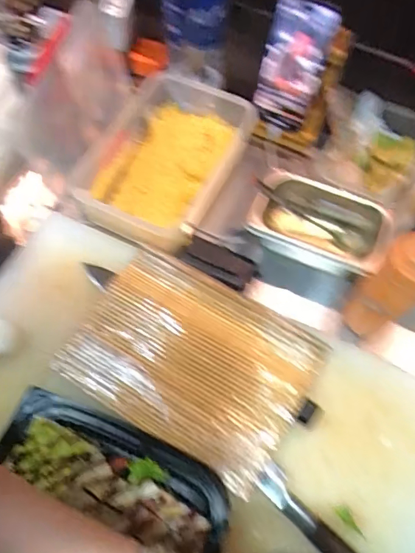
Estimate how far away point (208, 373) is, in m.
0.532
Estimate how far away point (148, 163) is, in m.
0.624
